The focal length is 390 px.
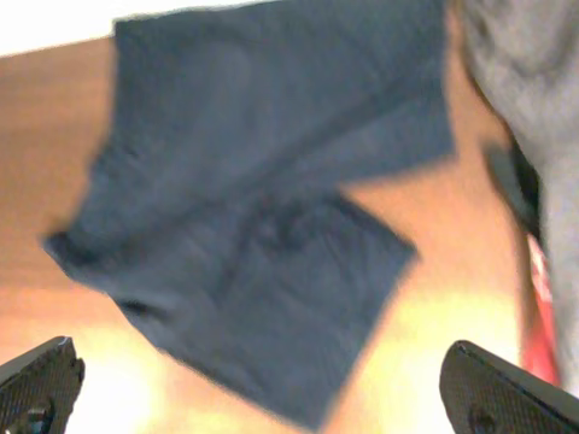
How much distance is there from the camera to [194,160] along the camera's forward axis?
22.12 inches

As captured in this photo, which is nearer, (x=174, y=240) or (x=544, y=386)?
(x=544, y=386)

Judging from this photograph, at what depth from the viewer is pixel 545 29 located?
44.7cm

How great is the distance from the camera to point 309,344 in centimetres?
48.5

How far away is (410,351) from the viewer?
462 mm

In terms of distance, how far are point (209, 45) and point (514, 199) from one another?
465mm

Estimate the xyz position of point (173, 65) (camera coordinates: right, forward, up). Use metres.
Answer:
(-0.183, 0.598, 0.237)

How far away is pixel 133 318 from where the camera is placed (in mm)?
521

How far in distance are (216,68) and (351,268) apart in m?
0.35

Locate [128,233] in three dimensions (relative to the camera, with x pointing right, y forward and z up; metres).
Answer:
(-0.240, 0.565, -0.024)

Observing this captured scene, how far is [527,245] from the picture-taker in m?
0.46

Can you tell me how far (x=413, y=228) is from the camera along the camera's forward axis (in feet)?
1.59

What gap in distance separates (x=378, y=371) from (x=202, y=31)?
0.54m

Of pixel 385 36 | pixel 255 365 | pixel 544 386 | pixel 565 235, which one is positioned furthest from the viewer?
pixel 385 36

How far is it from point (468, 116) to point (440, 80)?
0.193ft

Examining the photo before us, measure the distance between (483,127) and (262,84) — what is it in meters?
0.29

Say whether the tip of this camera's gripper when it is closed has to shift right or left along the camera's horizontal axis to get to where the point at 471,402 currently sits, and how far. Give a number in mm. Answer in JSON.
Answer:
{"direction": "right", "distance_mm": 46}

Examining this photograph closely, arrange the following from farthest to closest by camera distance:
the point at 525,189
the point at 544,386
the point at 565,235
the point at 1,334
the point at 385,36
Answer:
the point at 1,334 > the point at 385,36 > the point at 525,189 > the point at 565,235 > the point at 544,386

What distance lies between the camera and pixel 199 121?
1.875 ft

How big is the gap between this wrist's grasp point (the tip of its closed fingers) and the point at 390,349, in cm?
41.0

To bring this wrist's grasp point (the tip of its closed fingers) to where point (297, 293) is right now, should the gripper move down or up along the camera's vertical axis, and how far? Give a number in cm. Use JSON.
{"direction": "down", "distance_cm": 6.2}

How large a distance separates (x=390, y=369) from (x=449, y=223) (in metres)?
0.18

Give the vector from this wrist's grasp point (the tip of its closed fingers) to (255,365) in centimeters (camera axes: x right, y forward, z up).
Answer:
(-3.6, 39.7, -15.4)

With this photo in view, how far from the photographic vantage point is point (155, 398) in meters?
0.52

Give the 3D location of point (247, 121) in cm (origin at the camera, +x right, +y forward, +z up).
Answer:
(-6.0, 55.5, 13.7)

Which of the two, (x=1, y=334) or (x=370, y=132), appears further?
(x=1, y=334)

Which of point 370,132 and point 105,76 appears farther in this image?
point 105,76
